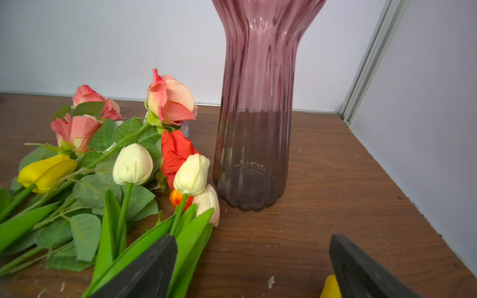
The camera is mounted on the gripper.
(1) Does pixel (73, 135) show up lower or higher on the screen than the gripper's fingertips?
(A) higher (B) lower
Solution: A
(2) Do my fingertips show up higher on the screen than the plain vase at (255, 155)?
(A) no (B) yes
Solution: A
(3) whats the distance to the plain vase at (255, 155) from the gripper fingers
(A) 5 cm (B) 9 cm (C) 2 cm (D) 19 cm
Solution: B
